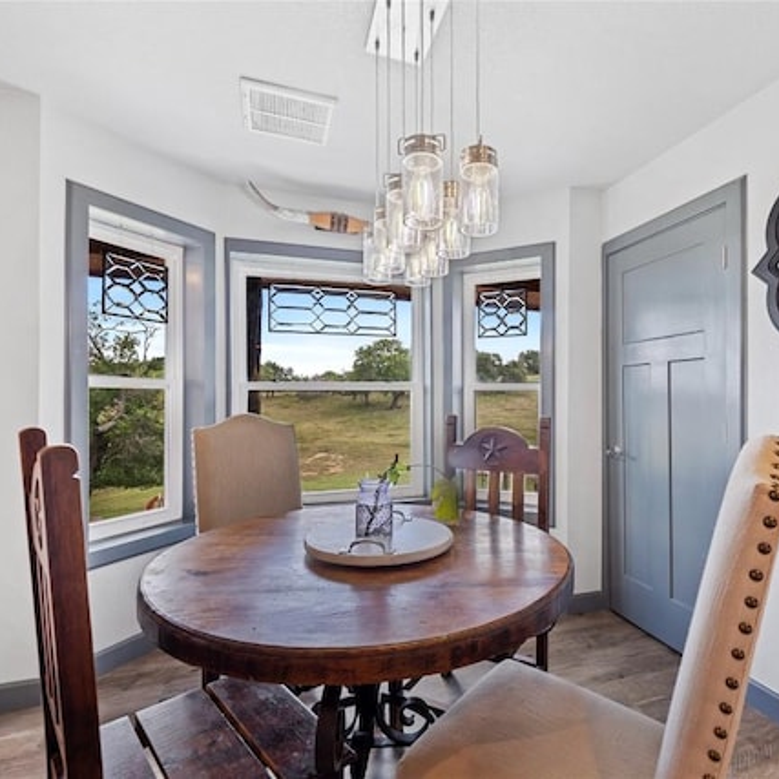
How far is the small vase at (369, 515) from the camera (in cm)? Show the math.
Edges: (379, 477), (371, 545)
Real size: about 19.8 cm
Size in the image = sqrt((379 - 371)^2 + (545 - 477)^2) = 68 px
Focal length: about 550 px
Depth = focal length * real size / size in the image = 550 * 19.8 / 68 = 160.1 cm
